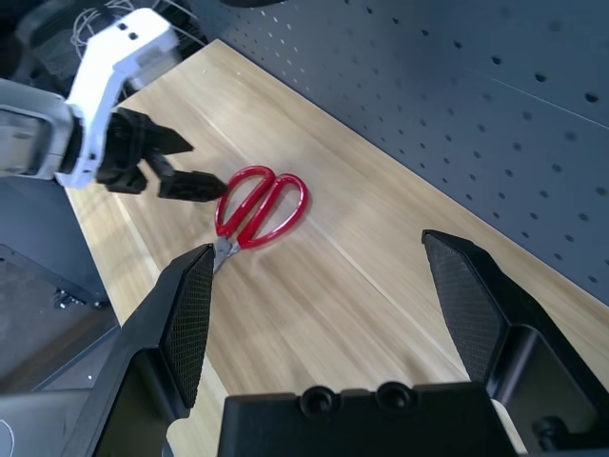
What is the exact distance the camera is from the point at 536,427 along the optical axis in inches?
2.70

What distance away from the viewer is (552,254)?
0.251m

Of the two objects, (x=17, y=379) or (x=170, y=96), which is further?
(x=17, y=379)

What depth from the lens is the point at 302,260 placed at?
0.314 meters

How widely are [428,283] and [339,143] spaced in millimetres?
164

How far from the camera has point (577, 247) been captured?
0.227 m

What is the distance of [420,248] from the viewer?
294mm

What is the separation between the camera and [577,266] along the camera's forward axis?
0.238 m

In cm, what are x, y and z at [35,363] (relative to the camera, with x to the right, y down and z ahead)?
(-74.3, 38.0, 104.3)

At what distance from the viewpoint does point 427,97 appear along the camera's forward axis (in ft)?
0.827

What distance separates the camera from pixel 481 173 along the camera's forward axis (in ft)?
0.845

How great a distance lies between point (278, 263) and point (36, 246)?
78.7cm

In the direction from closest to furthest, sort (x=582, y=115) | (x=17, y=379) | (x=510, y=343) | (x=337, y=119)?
1. (x=510, y=343)
2. (x=582, y=115)
3. (x=337, y=119)
4. (x=17, y=379)

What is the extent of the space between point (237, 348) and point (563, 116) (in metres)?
0.255

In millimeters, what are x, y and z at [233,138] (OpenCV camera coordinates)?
(-72, -99, 412)

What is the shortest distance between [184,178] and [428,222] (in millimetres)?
205

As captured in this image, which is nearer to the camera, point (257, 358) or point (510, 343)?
point (510, 343)

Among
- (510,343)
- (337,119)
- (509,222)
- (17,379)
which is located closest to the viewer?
(510,343)

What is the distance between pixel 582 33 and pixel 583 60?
1.1 centimetres

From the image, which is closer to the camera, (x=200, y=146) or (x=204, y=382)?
(x=204, y=382)

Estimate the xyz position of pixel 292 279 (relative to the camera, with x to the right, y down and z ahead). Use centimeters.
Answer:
(-0.6, 4.2, 30.8)

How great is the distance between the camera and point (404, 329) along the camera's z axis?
267 mm

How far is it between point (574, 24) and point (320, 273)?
216mm
